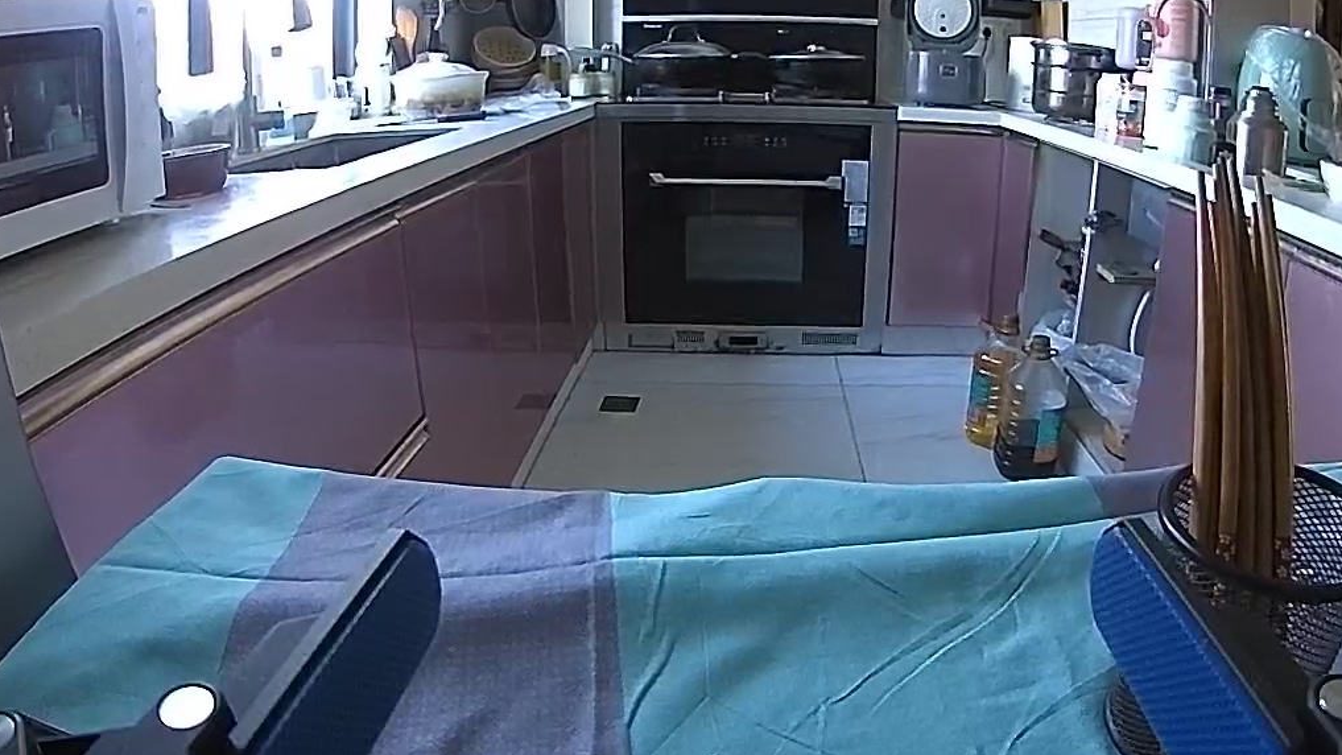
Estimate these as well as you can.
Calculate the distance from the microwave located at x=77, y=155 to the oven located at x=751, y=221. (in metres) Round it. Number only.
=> 2.0
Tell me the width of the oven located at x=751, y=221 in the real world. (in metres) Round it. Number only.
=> 0.9
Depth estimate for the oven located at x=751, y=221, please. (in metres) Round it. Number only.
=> 2.5
